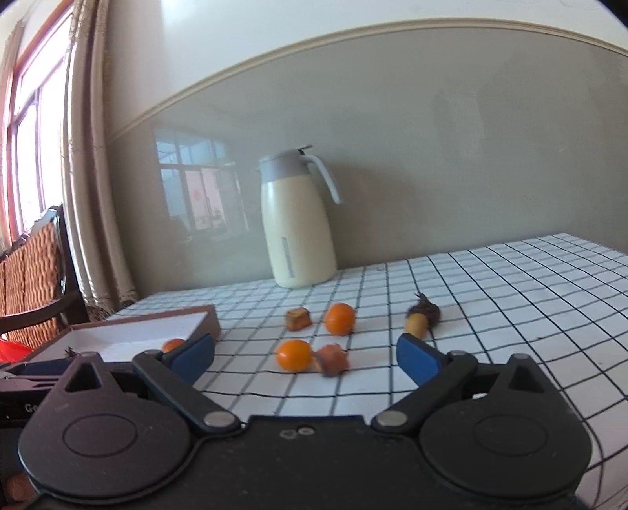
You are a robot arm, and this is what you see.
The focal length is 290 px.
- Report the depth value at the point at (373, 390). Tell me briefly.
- 8.8 in from the camera.
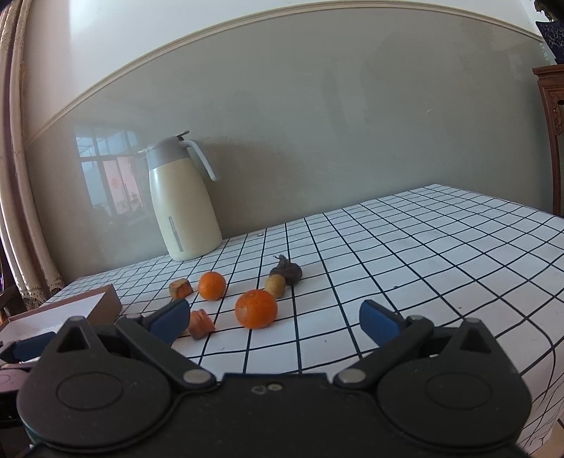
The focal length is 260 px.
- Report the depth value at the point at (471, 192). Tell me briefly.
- 17.5 in from the camera.
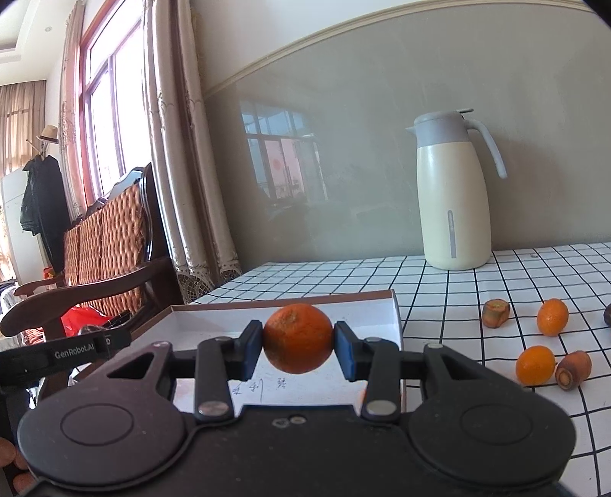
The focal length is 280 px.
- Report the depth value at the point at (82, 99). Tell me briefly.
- 54.6 in from the camera.
